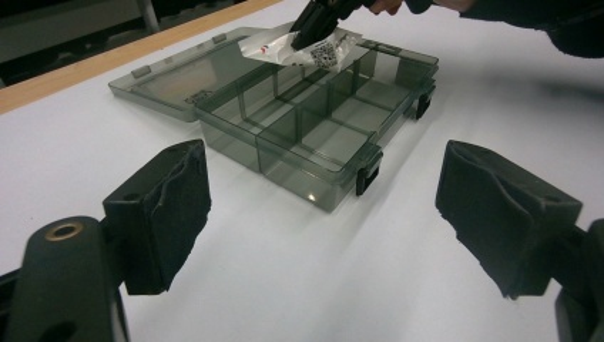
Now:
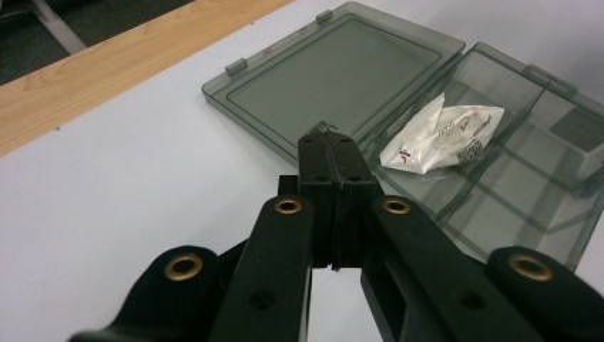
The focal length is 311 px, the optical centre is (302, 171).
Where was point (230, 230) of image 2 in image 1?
[119, 167]
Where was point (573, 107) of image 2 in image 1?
[399, 60]
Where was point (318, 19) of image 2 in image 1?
[214, 39]
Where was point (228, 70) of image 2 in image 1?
[133, 73]
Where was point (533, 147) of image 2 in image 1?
[380, 93]
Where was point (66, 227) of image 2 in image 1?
out of view
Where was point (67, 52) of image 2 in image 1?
hidden
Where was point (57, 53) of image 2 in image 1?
hidden
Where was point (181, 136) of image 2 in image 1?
[89, 117]
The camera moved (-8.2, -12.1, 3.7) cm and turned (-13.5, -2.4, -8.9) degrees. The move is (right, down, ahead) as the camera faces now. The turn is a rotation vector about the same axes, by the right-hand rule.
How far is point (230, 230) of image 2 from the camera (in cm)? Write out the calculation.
Same point in image 1: (119, 167)
Lens distortion: small
With the camera's turn undone = (119, 167) rotated by (13.5, 2.4, 8.9) degrees = (138, 65)
Shift in y = 65 - 230 = -165 px
Pixels from centre = 65 - 171 = -106 px
Depth = (focal length * move down - pixels from centre * move ahead) / shift = (311 * (-12.1) - (-106) * 3.7) / (-165) = (-3763.1 - (-392.2)) / (-165) = -3370.9 / (-165) = 20.4 cm
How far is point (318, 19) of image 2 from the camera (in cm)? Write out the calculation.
Same point in image 1: (214, 39)
Lens distortion: small
With the camera's turn undone = (214, 39) rotated by (13.5, 2.4, 8.9) degrees = (246, -70)
Shift in y = -70 - 19 = -89 px
Pixels from centre = -70 - 171 = -241 px
Depth = (focal length * move down - pixels from centre * move ahead) / shift = (311 * (-12.1) - (-241) * 3.7) / (-89) = (-3763.1 - (-891.7)) / (-89) = -2871.4 / (-89) = 32.3 cm
